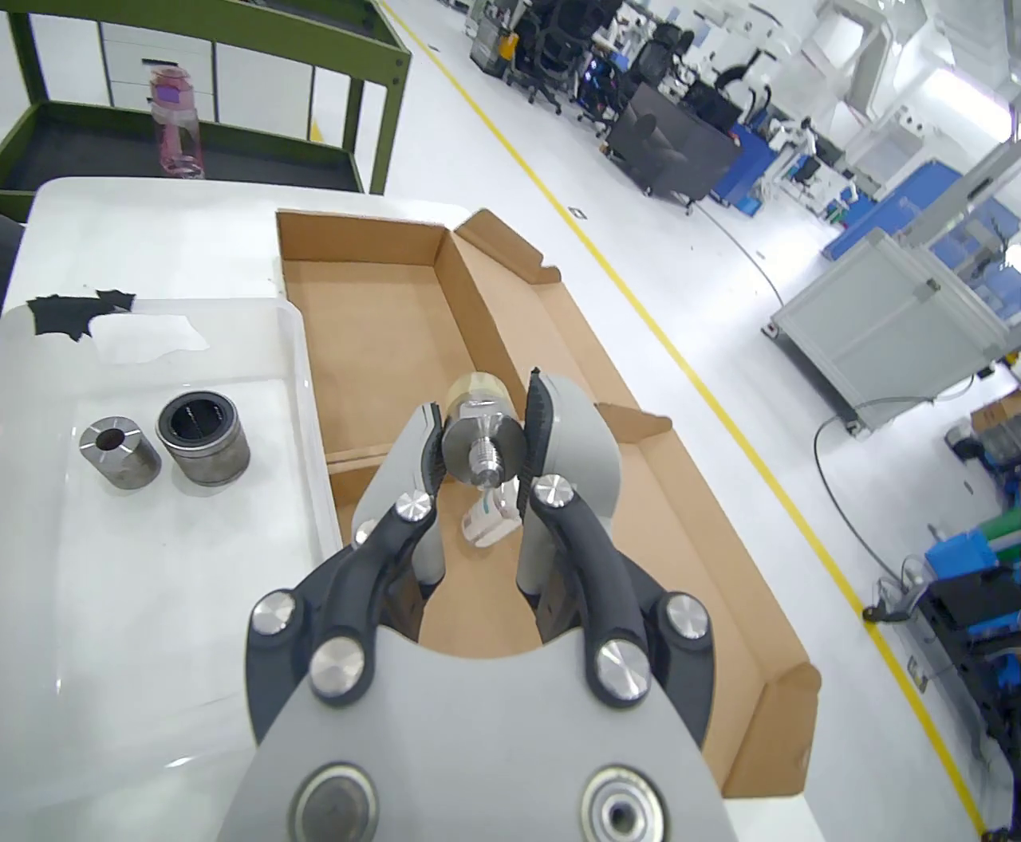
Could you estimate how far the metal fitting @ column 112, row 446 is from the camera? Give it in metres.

About 0.268 m

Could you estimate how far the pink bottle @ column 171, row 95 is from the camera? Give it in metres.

About 0.588 m

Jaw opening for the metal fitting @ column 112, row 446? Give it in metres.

About 0.041 m

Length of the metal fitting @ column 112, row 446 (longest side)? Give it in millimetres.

About 60 mm

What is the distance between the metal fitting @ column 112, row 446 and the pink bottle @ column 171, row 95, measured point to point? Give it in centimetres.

About 69.5 cm

